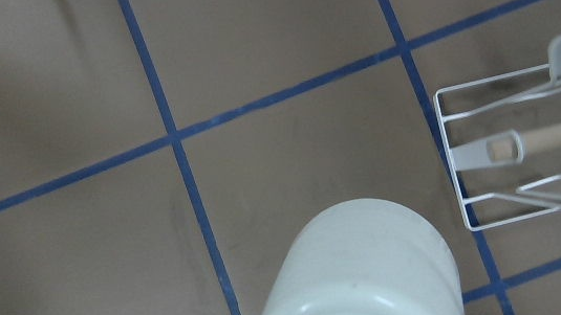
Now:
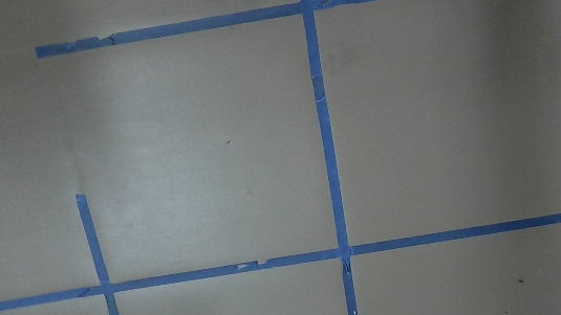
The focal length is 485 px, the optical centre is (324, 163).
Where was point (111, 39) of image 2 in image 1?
out of view
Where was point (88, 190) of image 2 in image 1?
out of view
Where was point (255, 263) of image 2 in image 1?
out of view
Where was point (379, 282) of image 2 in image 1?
out of view
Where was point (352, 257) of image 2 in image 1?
out of view
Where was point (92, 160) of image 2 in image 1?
out of view
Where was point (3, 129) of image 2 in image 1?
out of view
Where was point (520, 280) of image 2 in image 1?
out of view
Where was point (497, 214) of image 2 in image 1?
out of view
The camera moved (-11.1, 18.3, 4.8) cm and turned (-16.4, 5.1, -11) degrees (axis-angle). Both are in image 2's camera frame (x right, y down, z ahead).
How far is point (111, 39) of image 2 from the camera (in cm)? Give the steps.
Match in image 1: out of view, so can't triangulate
Depth by eye ≈ 43.8 cm
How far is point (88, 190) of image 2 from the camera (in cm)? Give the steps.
Match in image 1: out of view, so can't triangulate
Depth by eye ≈ 47.0 cm
